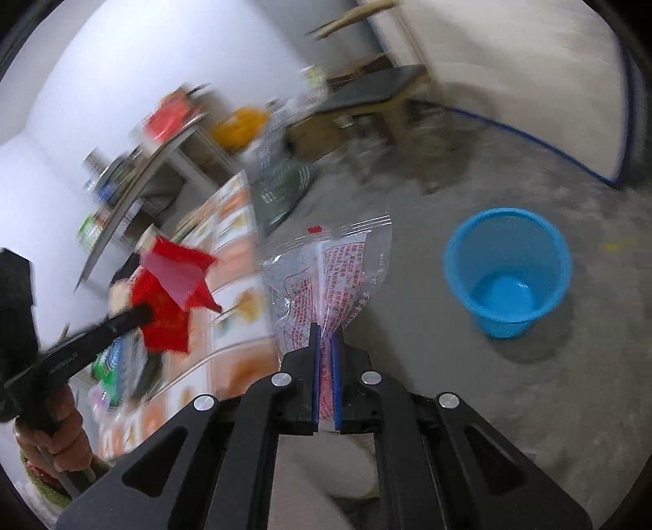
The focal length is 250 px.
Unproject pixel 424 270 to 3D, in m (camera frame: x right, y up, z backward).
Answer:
(0.308, -0.004, -0.710)

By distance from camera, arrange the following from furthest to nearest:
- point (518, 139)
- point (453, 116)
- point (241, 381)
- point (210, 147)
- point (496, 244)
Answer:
point (210, 147) → point (453, 116) → point (518, 139) → point (496, 244) → point (241, 381)

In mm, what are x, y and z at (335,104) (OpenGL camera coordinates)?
(46, 597, -766)

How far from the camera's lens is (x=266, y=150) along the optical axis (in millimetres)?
1312

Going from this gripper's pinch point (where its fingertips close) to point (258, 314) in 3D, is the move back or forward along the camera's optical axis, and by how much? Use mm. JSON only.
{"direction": "forward", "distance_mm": 140}

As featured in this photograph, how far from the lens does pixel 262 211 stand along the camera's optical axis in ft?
4.556

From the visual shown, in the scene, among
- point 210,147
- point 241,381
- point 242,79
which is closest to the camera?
point 241,381

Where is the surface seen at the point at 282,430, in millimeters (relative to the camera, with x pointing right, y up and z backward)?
(-13, -53, -69)

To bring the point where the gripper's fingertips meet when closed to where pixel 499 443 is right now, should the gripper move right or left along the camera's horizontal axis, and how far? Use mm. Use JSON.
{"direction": "right", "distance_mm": 49}

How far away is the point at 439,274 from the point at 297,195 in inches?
36.42

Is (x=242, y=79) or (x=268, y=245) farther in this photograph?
(x=242, y=79)

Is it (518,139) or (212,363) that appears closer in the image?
(212,363)

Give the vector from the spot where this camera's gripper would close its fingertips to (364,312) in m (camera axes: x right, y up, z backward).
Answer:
(0.127, -0.096, -0.624)

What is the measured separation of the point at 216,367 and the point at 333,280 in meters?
0.178

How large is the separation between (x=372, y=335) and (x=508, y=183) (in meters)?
0.717

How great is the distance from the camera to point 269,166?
1300 mm

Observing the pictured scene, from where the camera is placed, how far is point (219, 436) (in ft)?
0.207

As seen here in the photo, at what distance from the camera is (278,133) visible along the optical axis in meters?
1.336

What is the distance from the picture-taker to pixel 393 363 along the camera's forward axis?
2.007 ft

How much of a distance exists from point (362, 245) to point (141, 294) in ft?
0.570

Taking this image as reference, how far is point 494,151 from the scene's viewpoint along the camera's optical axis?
774 millimetres

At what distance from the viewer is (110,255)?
1.493 metres

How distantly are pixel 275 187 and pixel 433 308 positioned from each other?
1.020 m

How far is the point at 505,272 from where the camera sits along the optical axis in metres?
0.528

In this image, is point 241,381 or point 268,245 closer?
point 241,381

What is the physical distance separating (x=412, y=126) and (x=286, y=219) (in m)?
0.900

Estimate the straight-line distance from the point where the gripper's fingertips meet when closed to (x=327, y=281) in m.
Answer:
0.030
